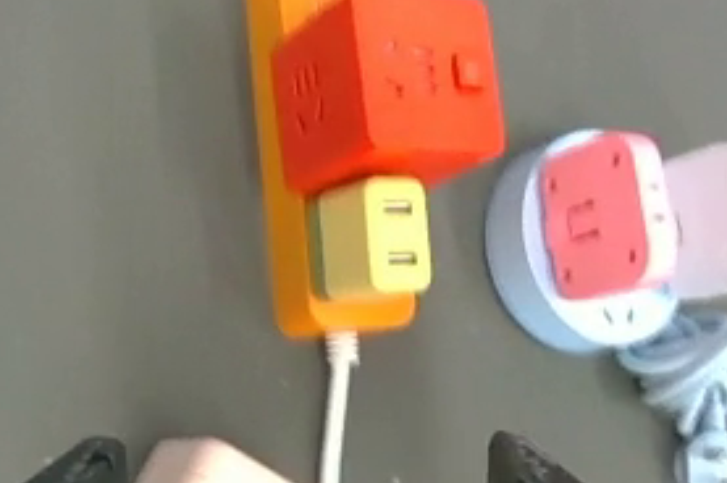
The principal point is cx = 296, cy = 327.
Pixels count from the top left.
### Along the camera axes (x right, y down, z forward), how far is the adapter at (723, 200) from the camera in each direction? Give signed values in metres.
(0.187, -0.055, 0.447)

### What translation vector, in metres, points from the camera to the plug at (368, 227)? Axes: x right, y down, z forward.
(0.025, -0.034, 0.351)

